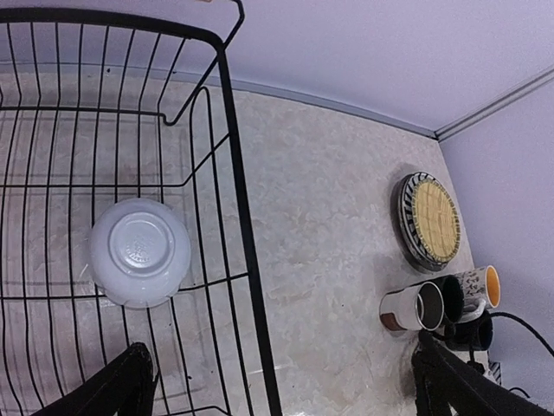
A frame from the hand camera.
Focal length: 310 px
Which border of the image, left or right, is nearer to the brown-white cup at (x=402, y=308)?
right
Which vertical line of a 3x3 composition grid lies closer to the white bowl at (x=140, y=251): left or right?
left
